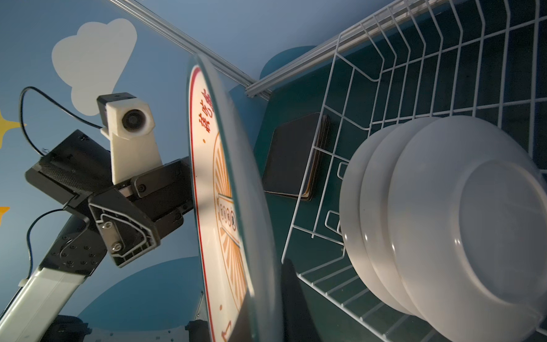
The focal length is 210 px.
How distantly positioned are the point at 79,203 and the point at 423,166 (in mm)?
378

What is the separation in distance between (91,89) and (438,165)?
85.2 centimetres

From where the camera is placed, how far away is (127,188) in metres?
0.21

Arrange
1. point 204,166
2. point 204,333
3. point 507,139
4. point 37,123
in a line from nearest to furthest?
point 204,166, point 507,139, point 204,333, point 37,123

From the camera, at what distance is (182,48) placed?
724mm

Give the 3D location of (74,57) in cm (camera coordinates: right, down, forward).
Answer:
(-59.4, -31.5, 57.5)

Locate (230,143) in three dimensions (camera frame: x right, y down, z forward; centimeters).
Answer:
(-1.6, -1.0, 7.5)

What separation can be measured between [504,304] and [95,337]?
0.60m

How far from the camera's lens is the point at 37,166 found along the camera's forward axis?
220mm

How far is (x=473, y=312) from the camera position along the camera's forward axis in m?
0.18

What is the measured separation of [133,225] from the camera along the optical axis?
0.619 feet

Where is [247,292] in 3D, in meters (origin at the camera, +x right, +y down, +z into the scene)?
(-0.008, 0.034, 0.065)

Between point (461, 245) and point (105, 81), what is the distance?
875 mm

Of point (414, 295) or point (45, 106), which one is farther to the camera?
point (45, 106)

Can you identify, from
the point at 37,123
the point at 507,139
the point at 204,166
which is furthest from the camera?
the point at 37,123

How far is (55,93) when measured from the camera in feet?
1.85

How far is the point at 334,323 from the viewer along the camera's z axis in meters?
0.39

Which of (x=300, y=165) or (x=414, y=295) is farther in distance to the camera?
(x=300, y=165)

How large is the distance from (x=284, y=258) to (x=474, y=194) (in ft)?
1.24

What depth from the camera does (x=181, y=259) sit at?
803mm

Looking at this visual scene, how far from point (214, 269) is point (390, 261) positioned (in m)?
0.16

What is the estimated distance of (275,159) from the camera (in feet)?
2.04

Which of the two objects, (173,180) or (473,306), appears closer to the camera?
(473,306)
